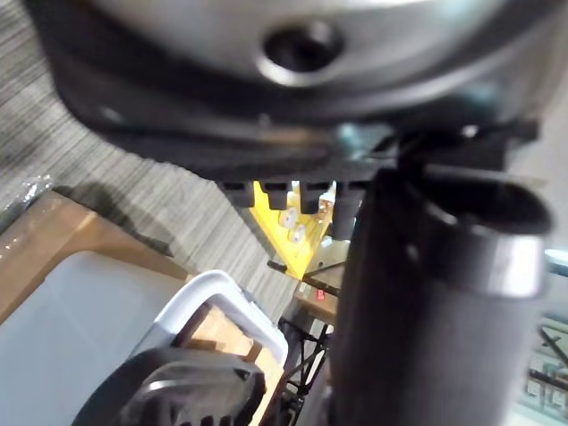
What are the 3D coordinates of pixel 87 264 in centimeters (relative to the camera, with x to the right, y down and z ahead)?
(-32.5, 8.6, 46.0)

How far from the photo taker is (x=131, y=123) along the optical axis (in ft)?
0.173

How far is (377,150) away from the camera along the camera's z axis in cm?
5.5

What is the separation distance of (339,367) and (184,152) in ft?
0.203

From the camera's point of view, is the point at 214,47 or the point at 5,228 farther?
the point at 5,228

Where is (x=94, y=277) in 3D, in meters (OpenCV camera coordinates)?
(-0.294, 0.102, 0.429)

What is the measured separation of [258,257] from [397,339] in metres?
1.349

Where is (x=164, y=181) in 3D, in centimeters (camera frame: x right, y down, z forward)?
(-35.3, -9.2, 82.6)

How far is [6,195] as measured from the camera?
1.828 ft

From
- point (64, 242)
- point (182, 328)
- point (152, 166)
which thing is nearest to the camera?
point (182, 328)

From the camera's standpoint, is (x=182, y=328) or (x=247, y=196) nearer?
(x=247, y=196)

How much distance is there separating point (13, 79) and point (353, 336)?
744 millimetres

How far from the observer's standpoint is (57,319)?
39.5 centimetres

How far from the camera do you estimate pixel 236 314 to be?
1.252 ft

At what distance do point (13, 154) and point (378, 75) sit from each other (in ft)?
2.445

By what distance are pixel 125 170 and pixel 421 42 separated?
0.816 m

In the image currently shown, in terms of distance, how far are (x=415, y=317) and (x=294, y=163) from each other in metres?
0.040

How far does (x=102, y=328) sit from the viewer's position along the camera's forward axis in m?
0.349

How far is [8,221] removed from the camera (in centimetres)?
56.8

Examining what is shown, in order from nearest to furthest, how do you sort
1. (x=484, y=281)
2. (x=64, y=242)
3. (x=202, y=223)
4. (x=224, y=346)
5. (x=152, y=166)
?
(x=484, y=281)
(x=224, y=346)
(x=64, y=242)
(x=152, y=166)
(x=202, y=223)

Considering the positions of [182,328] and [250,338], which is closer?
[182,328]

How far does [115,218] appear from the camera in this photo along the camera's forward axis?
74.3 centimetres

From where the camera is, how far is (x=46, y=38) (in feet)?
0.147
